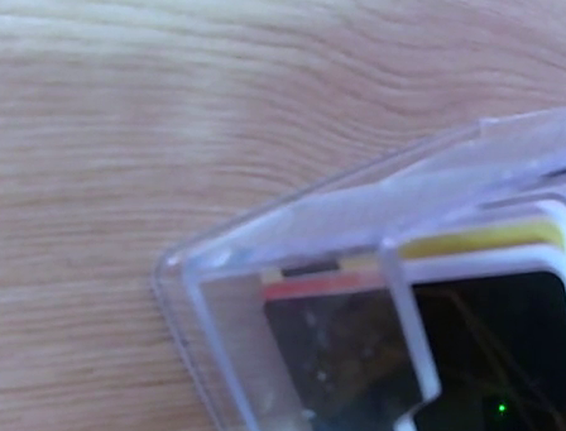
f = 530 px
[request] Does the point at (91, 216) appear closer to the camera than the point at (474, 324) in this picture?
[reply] No
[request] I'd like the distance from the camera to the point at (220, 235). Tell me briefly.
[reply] Somewhere near 10.0 cm.
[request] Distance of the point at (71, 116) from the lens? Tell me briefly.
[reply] Its depth is about 8.7 cm.
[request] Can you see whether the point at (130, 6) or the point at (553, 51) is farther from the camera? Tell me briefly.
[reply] I'd go with the point at (553, 51).
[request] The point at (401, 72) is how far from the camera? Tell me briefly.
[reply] Approximately 12.1 cm.
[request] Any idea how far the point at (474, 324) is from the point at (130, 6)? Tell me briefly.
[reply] About 8.1 cm apart.
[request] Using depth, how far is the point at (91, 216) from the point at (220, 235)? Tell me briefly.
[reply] Just about 2.5 cm.
